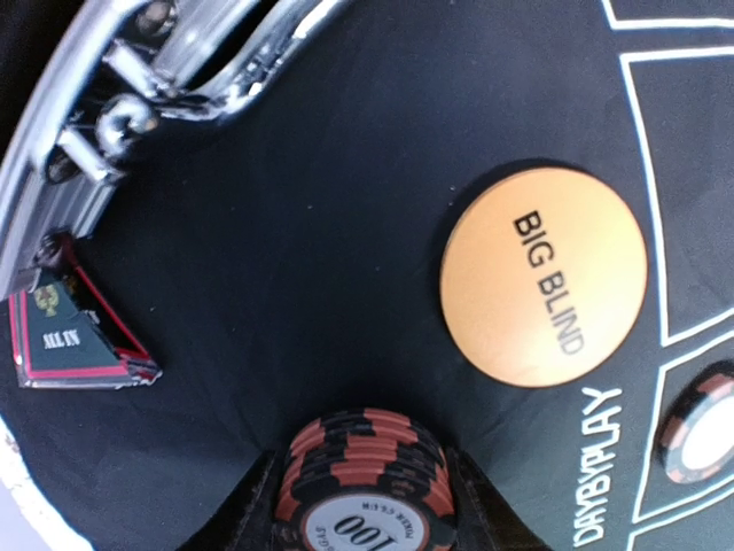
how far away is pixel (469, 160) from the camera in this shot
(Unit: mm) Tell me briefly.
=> The camera sees pixel (469, 160) at a depth of 75 mm.
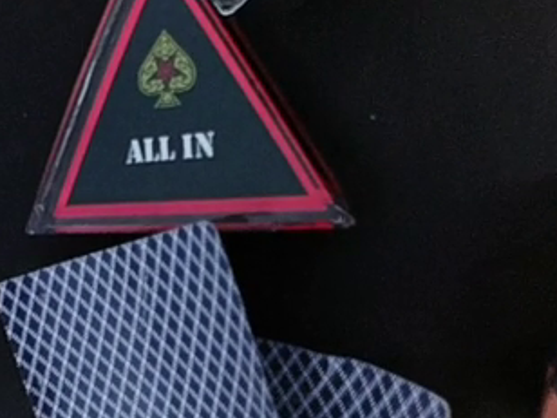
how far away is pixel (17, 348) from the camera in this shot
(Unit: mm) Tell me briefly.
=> The camera sees pixel (17, 348) at a depth of 133 mm.
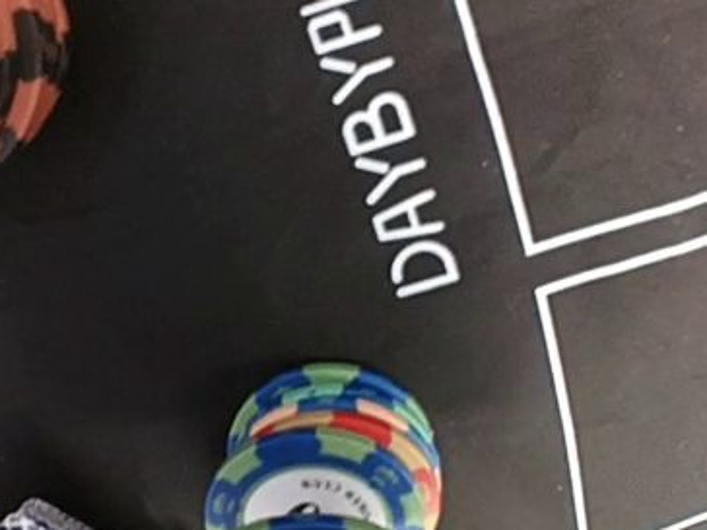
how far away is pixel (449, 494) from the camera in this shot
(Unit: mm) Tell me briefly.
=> The camera sees pixel (449, 494) at a depth of 128 mm.
